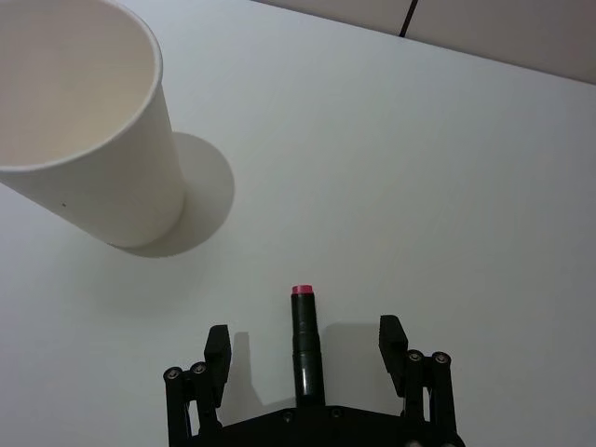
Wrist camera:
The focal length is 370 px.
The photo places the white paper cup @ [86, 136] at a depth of 206 mm.
